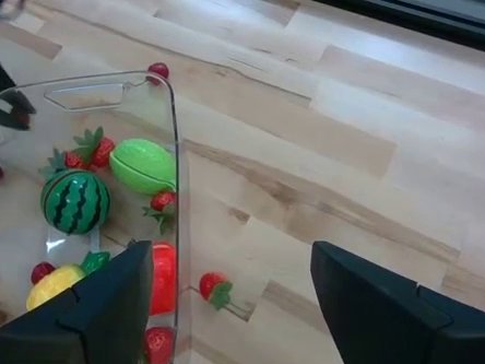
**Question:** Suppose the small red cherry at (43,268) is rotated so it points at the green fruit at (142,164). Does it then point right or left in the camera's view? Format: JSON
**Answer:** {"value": "right"}

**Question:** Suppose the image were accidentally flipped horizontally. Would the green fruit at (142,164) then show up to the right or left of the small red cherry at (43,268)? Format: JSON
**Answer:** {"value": "left"}

